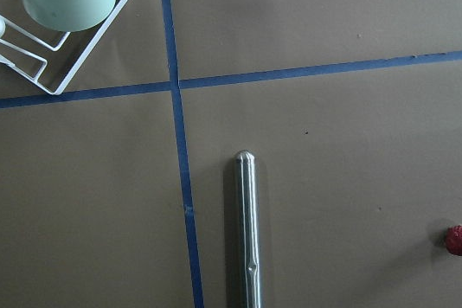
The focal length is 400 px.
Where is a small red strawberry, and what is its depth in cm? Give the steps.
Location: (461, 241)
Opposite edges: (461, 226), (461, 255)
Size in the image = 255 - 226 = 29 px
True size ~ 3.0 cm
Depth = focal length * true size / size in the image = 400 * 3.0 / 29 = 41.4 cm
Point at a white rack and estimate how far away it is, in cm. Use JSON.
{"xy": [33, 63], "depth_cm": 41.9}
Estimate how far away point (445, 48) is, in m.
0.45
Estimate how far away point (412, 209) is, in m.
0.44
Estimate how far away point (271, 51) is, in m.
0.44
